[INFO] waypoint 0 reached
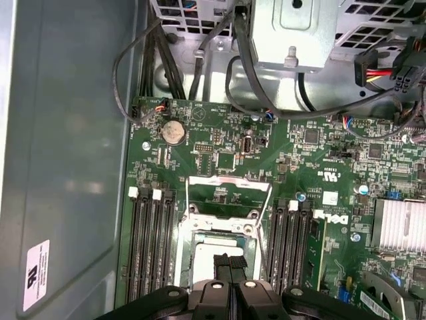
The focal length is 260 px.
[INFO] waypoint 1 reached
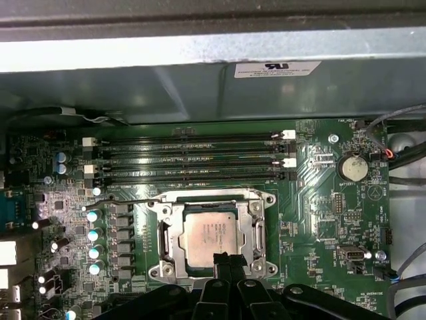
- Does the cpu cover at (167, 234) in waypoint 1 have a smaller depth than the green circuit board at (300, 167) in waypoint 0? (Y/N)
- Y
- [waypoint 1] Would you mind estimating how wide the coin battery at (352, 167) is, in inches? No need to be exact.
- 1 in
